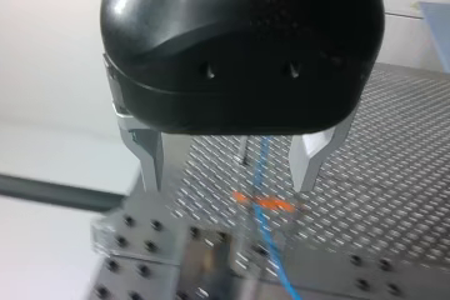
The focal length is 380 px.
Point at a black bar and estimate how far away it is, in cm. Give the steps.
Pixel: (23, 188)
Endpoints: (23, 199), (27, 178)
Apparent span = √((27 - 23)² + (199 - 178)²) = 21 px
Real span ≈ 2.7 cm
Depth = focal length · real span / apparent span = 380 · 2.7 / 21 = 48.9 cm
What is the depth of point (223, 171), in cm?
50.4
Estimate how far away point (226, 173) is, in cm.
50.3
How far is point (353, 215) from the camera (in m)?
0.460
